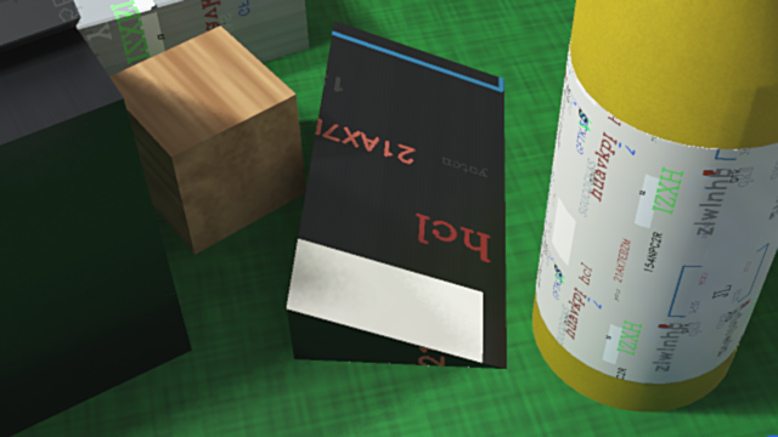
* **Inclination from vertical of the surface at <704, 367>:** 0°
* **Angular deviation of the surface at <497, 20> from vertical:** 90°
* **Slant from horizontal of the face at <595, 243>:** 90°
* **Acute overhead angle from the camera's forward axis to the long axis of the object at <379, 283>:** 5°
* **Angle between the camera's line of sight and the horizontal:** 48°
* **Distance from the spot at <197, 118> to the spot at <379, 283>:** 7.6 centimeters
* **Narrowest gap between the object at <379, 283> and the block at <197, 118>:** 0.4 centimeters
